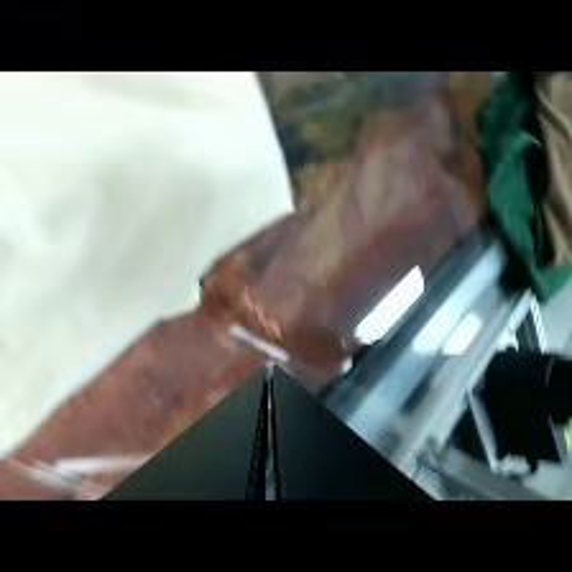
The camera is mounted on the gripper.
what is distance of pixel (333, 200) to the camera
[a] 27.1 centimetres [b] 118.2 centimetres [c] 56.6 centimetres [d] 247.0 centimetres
c
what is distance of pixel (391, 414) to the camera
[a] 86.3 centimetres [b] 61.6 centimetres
b
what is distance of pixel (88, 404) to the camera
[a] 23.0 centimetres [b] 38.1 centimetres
b
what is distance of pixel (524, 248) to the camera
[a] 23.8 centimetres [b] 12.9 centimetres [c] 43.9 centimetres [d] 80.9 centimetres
d
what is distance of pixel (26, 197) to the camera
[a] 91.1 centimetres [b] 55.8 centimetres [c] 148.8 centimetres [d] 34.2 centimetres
d
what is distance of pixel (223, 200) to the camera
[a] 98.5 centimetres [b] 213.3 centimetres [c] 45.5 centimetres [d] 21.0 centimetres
c
